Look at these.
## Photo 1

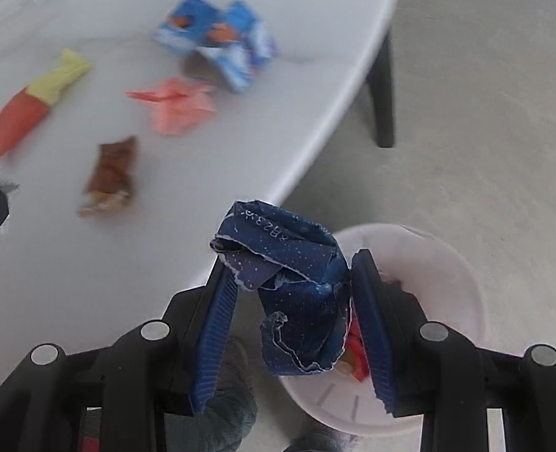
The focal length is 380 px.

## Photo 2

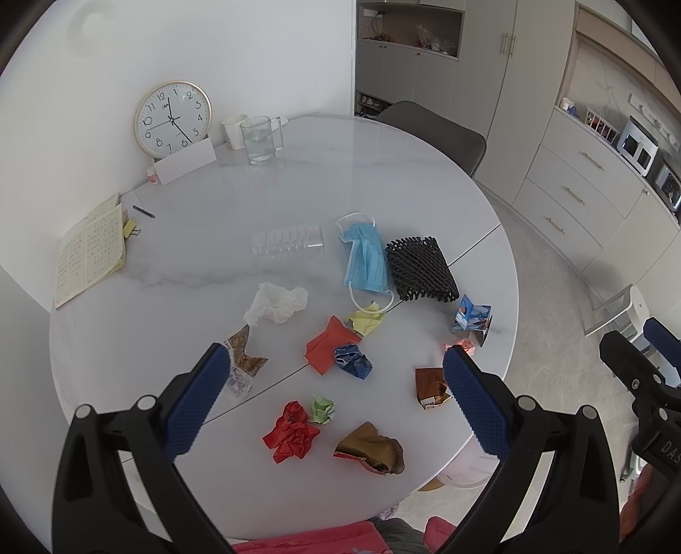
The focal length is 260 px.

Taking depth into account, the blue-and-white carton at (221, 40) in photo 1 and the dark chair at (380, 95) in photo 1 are 596mm apart.
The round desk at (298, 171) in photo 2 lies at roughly 675mm from the camera.
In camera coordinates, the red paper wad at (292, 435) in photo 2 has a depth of 290mm.
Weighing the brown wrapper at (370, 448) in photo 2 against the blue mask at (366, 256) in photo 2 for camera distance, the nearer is the brown wrapper.
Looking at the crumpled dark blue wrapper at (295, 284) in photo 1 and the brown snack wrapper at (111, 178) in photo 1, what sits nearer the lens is the crumpled dark blue wrapper.
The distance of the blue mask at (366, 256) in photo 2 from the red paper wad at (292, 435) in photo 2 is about 309mm.
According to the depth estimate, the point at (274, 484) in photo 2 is 290mm from the camera.
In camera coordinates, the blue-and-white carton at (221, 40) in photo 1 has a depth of 213mm.
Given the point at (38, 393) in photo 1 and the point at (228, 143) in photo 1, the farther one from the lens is the point at (228, 143) in photo 1.
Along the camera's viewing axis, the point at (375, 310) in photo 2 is 422mm out.
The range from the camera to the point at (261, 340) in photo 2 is 418mm.
